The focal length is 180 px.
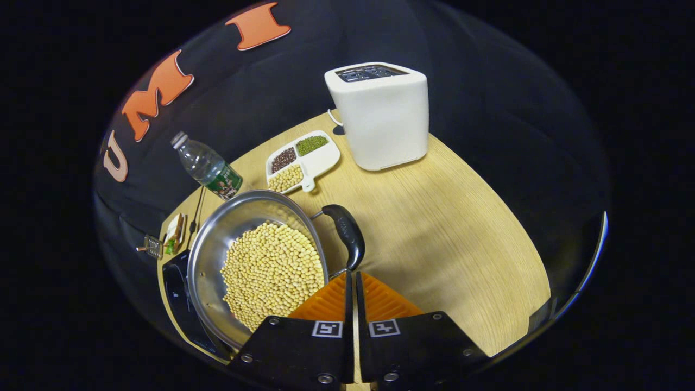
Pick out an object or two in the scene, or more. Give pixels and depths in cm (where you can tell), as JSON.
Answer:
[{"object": "pot", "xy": [255, 266], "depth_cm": 22.2}, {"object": "cooktop", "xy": [175, 282]}, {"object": "toaster", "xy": [380, 114]}, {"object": "bottle", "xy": [209, 167]}]

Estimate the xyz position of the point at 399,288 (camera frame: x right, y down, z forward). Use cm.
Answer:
(5.7, 8.9, 16.5)

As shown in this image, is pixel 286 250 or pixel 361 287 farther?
pixel 286 250

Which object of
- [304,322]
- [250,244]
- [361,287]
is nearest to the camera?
[304,322]

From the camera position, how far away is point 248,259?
230mm

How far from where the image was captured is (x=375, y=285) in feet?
0.375

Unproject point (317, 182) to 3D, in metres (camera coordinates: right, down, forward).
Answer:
(-0.042, -0.054, 0.277)

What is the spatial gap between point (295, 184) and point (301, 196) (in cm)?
2.4

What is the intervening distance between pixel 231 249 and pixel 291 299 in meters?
0.153

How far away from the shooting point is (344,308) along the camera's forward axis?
89 millimetres

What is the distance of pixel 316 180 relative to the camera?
27.9 cm

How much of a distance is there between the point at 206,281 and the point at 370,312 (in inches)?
11.36

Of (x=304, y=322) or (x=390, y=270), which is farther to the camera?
(x=390, y=270)

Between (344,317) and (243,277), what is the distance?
0.210 meters

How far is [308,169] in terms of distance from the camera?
0.290 metres

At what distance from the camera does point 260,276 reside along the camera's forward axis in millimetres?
212

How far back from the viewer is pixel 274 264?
21.5 cm

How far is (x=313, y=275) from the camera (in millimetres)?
188
